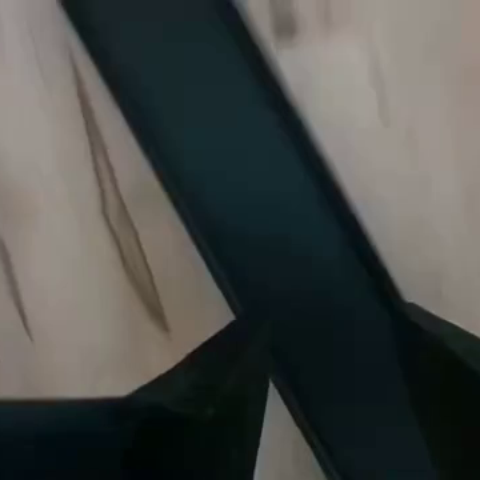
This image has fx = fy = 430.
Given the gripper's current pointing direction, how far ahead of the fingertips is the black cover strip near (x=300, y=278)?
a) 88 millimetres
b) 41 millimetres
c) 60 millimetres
b
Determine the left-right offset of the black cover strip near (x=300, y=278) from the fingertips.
8 millimetres left
